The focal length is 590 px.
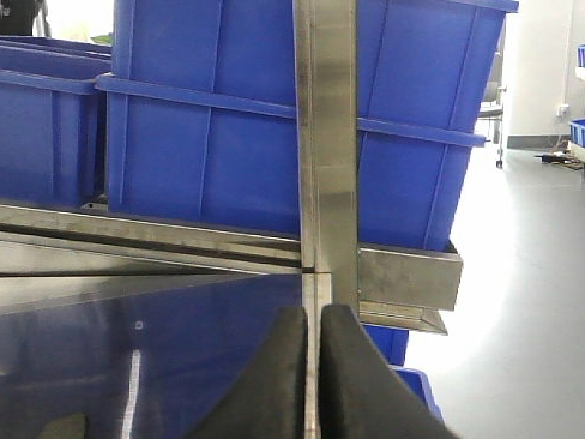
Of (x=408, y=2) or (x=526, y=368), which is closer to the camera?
(x=408, y=2)

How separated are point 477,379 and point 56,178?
5.406ft

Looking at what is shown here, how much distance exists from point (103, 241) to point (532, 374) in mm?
1740

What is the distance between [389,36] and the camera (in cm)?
68.3

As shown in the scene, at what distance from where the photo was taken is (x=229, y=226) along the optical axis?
77.0cm

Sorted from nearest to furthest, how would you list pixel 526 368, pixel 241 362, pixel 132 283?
1. pixel 241 362
2. pixel 132 283
3. pixel 526 368

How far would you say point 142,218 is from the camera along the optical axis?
0.734 m

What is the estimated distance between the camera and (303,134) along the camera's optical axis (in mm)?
635

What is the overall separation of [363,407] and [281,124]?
65.5 cm

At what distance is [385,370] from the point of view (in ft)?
0.308

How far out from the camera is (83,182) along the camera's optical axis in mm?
809

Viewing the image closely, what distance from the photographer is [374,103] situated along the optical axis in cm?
70.9

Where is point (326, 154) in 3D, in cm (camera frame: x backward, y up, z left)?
(-63.8, 7.0, -3.7)

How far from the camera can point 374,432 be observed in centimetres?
7.7

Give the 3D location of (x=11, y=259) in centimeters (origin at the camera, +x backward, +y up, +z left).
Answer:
(-70.2, -4.5, 31.9)

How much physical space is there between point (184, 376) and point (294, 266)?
0.259 meters

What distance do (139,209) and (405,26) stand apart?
39.8cm

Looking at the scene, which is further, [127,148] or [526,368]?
[526,368]

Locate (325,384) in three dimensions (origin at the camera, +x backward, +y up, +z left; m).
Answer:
(-0.105, -0.029, -0.006)

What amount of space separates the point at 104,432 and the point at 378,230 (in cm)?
43.9

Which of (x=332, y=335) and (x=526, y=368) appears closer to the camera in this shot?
(x=332, y=335)

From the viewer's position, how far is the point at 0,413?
0.441 meters

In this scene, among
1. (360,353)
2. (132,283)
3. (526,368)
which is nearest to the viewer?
(360,353)
